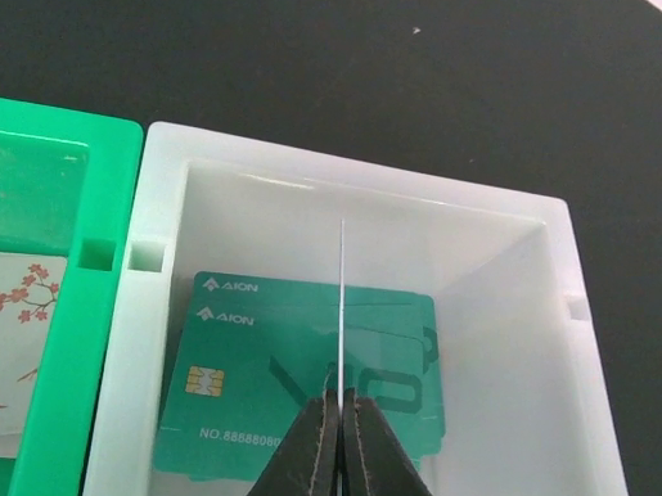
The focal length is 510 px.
[request] Which of pixel (455, 388) and pixel (557, 70) is at the front, depth-wise?
[reply] pixel (455, 388)
[request] Range to pixel (305, 134)? Give it in inches. Round it. Number only.
[reply] 9
[request] Estimate the distance from the camera to pixel (615, 361). Give it in inches. Round it. Number only.
[reply] 9
[request] How far does the camera sit from pixel (19, 315)? Give it in inches. Round it. Number only.
[reply] 6
[request] Using depth, how far is pixel (305, 134) from pixel (557, 70)? Give it in inches. Round it. Number only.
[reply] 7
[request] Say the depth of pixel (517, 406). Give it in inches. Round it. Number only.
[reply] 6
